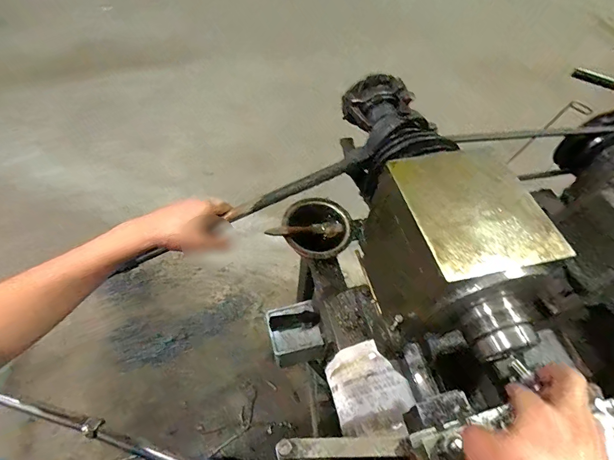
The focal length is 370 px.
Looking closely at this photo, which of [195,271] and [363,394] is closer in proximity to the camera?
[363,394]

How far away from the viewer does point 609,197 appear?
51.8 centimetres

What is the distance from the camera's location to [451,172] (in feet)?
1.50

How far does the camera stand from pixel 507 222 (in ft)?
1.36

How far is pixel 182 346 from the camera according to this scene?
1298 millimetres

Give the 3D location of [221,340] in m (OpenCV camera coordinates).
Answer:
(-0.301, 0.390, 1.302)

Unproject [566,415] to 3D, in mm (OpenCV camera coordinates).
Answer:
(189, 134, 269)

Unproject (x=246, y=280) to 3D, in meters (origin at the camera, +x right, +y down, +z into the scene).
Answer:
(-0.241, 0.200, 1.476)

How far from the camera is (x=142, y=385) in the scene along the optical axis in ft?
3.98

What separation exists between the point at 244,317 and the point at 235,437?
0.39 m

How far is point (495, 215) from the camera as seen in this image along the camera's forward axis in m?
0.42

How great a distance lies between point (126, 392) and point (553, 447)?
1.26 meters

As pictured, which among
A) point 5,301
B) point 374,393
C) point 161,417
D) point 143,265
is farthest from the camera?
point 143,265

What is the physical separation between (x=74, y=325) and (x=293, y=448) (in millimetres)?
1225

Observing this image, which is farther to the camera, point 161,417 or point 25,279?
point 161,417

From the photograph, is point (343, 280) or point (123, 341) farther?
point (123, 341)

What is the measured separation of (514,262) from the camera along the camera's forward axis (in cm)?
38.8

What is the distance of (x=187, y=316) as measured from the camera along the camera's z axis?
4.500 feet

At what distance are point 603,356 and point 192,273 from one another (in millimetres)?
1419

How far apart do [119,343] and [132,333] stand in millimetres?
51

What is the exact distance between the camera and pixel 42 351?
4.044 feet

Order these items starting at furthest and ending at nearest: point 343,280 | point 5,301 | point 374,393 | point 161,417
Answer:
point 161,417
point 343,280
point 374,393
point 5,301

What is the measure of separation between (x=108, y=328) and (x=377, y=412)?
111.3cm
